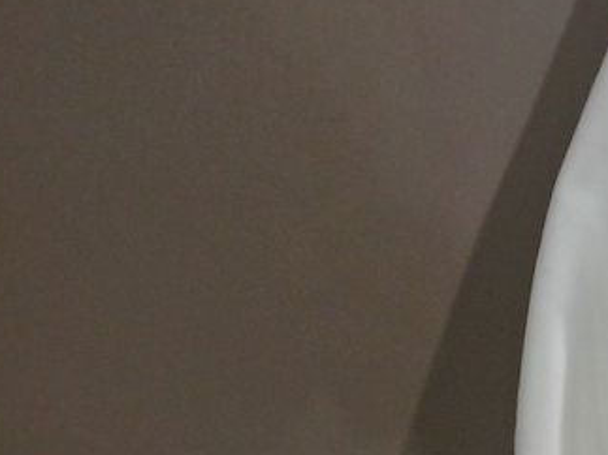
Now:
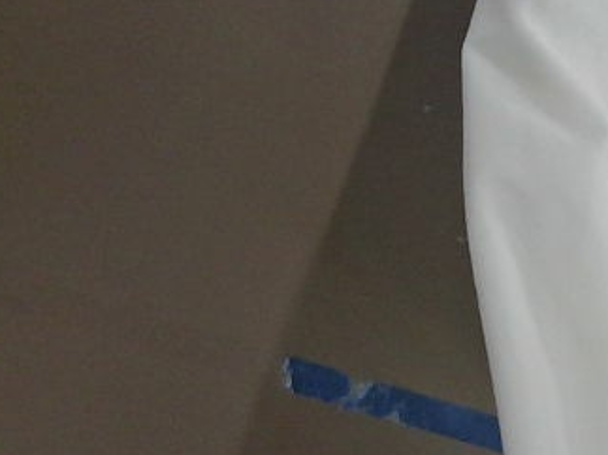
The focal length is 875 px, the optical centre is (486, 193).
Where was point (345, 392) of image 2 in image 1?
out of view
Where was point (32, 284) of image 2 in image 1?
out of view
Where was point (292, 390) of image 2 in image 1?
out of view
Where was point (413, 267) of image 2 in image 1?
out of view
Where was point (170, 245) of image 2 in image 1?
out of view
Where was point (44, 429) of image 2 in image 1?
out of view
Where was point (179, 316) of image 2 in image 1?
out of view
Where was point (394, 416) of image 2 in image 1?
out of view
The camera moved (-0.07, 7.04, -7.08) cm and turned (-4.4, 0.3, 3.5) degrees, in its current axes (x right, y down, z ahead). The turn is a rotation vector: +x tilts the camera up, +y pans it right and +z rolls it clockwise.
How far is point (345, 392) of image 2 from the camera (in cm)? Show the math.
Same point in image 1: out of view, so can't triangulate
Estimated depth ≈ 25.1 cm
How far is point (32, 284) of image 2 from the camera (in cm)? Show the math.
Same point in image 1: out of view, so can't triangulate
Estimated depth ≈ 23.8 cm
